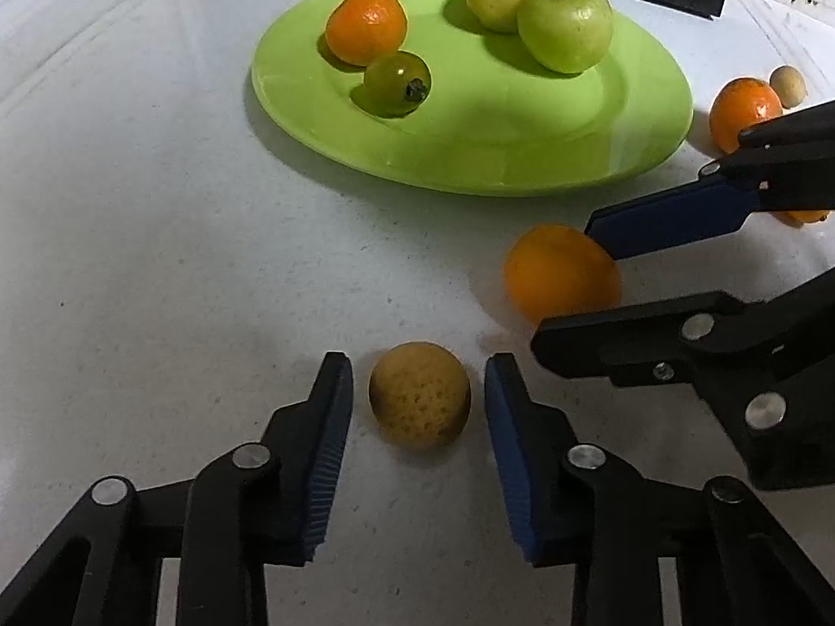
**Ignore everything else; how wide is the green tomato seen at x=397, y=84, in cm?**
2.8

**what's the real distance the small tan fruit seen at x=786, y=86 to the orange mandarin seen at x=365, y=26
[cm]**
26.4

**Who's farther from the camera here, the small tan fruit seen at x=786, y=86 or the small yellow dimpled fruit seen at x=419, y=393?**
small tan fruit

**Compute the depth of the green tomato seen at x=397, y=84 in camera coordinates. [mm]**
189

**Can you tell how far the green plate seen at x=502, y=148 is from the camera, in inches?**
7.3

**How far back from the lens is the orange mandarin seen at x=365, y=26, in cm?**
20.8

